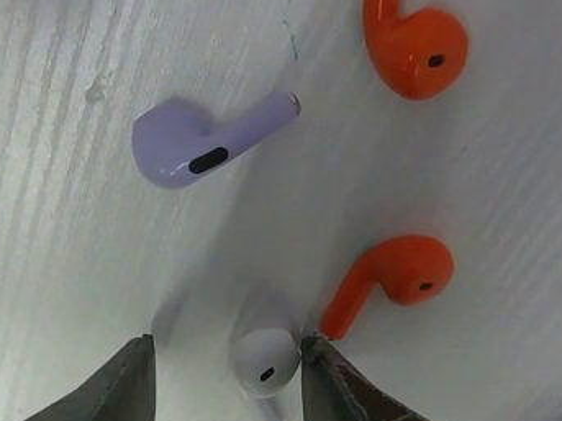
From the lens, pixel [222, 212] is about 137 millimeters away.
Of the two, pixel [530, 5] and pixel [120, 241], the one nearest the camera is pixel [530, 5].
From the viewpoint of this photo, pixel [248, 369] is 149 millimeters away.
Pixel [267, 290] has a depth from the camera of 144 millimeters.
Pixel [22, 179] has a depth from the camera of 136 millimeters.
The estimated depth of pixel [561, 217] from the camera is 134 millimeters.
